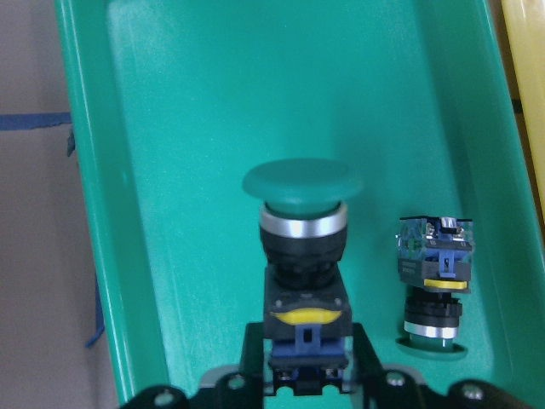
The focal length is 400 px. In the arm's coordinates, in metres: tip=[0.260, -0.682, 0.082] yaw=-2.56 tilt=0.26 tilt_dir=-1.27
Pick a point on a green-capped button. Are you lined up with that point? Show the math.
Green-capped button: at (307, 187)
Going straight down, the gripper lands at: (303, 347)
Offset right in the image: about -0.003 m
Offset up in the image: about 0.057 m
Image right, in the arm's axes = (cos(yaw), sin(yaw)) = (cos(-2.56), sin(-2.56)) = (-0.836, -0.549)
Image up, in the arm's axes = (-sin(yaw), cos(yaw)) = (0.549, -0.836)
Move = offset right * image right + offset up * image up = -0.003 * (-0.836, -0.549) + 0.057 * (0.549, -0.836) = (0.034, -0.046) m
New position = tip + move = (0.260, -0.682) + (0.034, -0.046) = (0.294, -0.728) m
Distance to move = sqrt(0.034^2 + (-0.046)^2) = 0.057 m
Lined up (within 0.02 m)? 0.057 >= 0.02, so no
